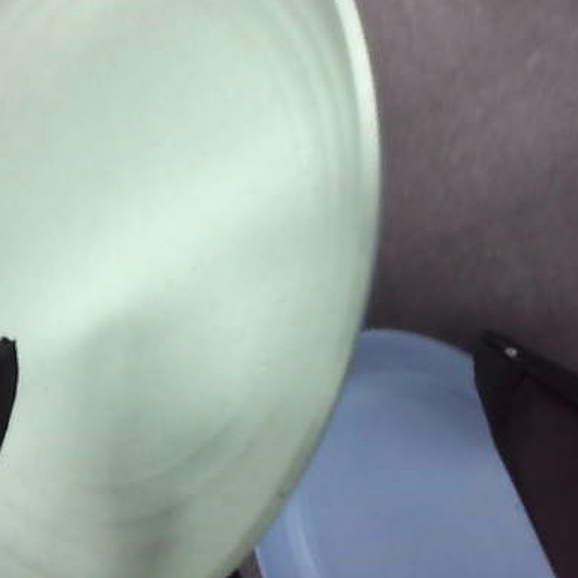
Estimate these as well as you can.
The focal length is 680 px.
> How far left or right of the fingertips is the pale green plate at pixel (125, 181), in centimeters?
Estimate: 3.2 cm to the left.
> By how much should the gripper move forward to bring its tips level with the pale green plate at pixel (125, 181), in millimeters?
Around 56 mm to go.
